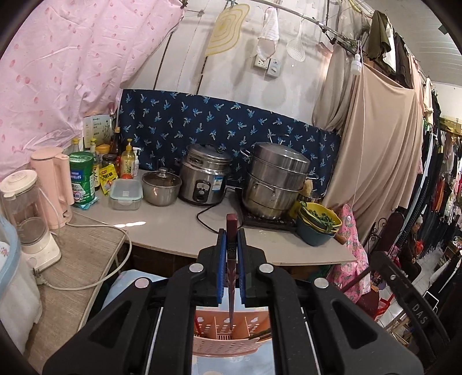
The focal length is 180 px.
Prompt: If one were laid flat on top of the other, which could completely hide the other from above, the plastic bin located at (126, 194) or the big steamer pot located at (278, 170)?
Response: the big steamer pot

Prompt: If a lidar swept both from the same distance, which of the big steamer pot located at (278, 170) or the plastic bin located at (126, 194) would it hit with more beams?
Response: the big steamer pot

